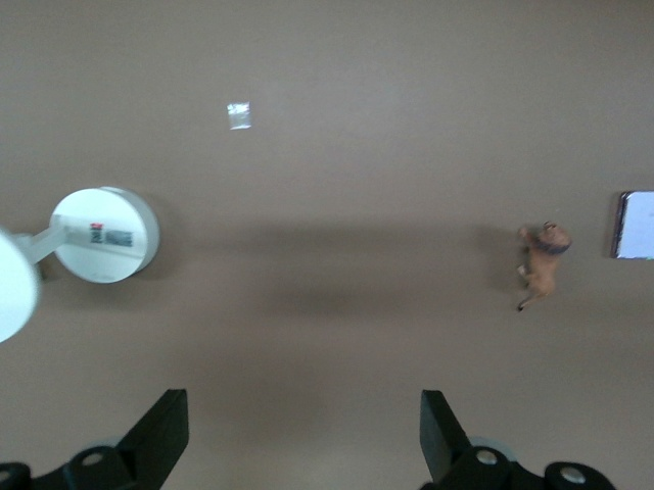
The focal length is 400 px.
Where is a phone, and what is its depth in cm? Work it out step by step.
Location: (636, 225)
Edge pixels: (632, 191), (632, 259)
Apparent size = 259 - 191 = 68 px
Physical size ≈ 8.8 cm
Distance from the camera = focal length * physical size / apparent size = 400 * 8.8 / 68 = 51.8 cm
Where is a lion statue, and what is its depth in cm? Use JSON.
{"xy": [543, 264], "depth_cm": 46.9}
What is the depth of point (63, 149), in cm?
48.9
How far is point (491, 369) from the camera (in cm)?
55.1
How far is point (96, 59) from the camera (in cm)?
46.5
